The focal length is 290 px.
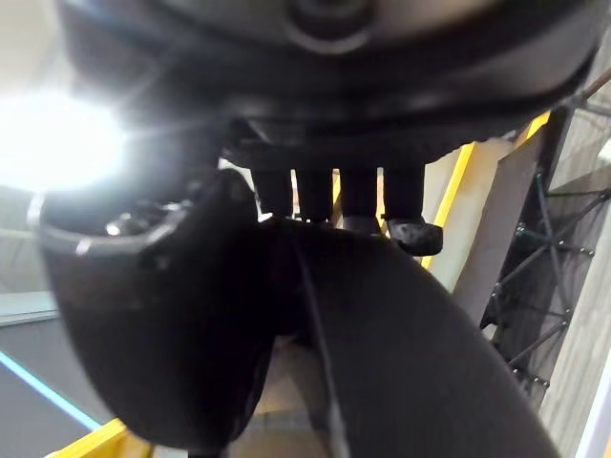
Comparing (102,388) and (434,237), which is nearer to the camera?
(102,388)

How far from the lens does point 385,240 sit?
0.076 metres

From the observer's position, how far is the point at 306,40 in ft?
0.144

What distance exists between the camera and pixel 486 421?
0.043 m

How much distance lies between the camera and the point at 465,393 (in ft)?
0.148

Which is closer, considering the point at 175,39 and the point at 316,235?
the point at 175,39

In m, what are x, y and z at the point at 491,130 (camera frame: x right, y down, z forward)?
(0.040, -0.023, 0.064)

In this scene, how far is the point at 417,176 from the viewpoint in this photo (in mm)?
112

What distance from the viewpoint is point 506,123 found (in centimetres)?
6.2

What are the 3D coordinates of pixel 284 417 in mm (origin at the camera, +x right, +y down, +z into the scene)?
(-6, 39, 62)

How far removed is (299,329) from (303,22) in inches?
2.17

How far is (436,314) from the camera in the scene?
5.6 centimetres

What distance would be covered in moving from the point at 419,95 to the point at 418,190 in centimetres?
6.8

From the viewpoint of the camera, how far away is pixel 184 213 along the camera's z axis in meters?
0.049

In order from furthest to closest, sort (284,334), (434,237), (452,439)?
1. (434,237)
2. (284,334)
3. (452,439)

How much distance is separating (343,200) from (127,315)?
0.084 metres

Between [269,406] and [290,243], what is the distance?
0.037 meters

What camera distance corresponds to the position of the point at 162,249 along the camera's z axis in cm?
4.5

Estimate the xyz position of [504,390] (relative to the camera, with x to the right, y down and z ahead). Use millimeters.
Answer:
(32, 26, 48)

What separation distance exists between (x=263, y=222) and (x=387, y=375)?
0.142 feet

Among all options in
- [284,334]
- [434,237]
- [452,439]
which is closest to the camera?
[452,439]

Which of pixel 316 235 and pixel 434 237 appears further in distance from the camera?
pixel 434 237
